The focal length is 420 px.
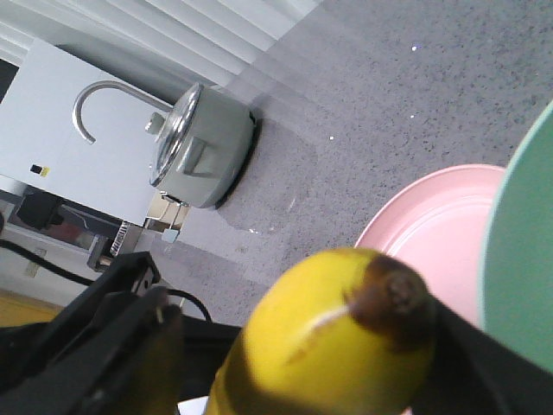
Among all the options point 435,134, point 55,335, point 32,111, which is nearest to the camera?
point 55,335

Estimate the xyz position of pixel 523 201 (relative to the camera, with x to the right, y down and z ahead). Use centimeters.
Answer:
(10.4, 0.2, 17.9)

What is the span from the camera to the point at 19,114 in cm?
151.9

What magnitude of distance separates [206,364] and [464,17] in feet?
1.348

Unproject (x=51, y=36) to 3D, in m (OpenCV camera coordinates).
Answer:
(-0.771, -0.557, 1.488)

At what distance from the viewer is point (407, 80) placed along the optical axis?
0.465m

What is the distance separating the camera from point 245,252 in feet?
2.183

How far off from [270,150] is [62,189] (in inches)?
45.36

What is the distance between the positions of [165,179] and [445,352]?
77.9cm

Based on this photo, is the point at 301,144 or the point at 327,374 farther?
the point at 301,144

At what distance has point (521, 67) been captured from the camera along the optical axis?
0.333m

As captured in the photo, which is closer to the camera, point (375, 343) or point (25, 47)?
point (375, 343)

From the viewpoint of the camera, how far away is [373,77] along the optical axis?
0.537 m

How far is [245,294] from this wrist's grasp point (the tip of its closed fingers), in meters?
0.498

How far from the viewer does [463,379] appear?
9.1cm

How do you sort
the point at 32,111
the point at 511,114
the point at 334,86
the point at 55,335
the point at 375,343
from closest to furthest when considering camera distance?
the point at 375,343, the point at 55,335, the point at 511,114, the point at 334,86, the point at 32,111

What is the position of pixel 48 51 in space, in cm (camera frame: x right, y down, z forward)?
(-78.7, -51.1, 150.1)

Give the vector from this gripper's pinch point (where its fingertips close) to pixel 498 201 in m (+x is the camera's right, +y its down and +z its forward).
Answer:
(0.090, -0.030, 0.062)

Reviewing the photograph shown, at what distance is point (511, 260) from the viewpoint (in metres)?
0.175

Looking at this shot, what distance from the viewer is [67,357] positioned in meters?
0.080

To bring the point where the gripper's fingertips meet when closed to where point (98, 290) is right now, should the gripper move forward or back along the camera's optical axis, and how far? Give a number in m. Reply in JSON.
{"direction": "forward", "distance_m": 0.074}

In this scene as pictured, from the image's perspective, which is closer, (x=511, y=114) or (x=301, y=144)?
(x=511, y=114)

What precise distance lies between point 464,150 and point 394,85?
0.541 ft

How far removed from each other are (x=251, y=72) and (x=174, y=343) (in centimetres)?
112.4

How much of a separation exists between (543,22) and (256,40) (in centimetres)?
84.3

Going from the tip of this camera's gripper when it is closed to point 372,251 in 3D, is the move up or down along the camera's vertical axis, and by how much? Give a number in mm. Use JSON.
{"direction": "up", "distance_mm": 21}

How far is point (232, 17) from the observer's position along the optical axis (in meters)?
1.033
